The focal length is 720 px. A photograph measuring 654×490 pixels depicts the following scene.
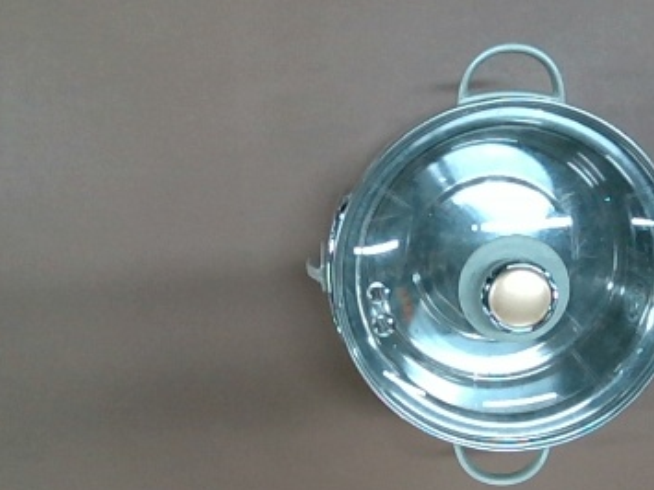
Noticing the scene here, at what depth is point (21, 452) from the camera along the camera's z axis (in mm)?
674

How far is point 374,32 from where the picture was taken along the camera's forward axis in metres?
0.59

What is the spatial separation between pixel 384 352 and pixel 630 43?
32.1cm

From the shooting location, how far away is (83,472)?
669 millimetres

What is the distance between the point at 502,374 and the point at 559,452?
0.12 m

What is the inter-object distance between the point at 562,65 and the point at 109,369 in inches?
18.49

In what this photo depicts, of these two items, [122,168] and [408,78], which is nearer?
[408,78]

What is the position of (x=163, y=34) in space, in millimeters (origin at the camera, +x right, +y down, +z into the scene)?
(-132, -172, 610)

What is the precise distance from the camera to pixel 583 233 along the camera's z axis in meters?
0.54

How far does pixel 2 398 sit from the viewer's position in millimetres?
670

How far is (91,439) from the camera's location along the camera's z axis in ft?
2.18

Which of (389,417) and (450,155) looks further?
(389,417)

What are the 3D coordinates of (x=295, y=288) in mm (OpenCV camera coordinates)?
(-26, 38, 622)

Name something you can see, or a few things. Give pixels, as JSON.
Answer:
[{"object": "glass lid", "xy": [509, 291]}]

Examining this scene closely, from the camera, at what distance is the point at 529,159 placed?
539 millimetres

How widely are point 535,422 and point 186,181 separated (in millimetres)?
346

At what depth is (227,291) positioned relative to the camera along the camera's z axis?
0.63m
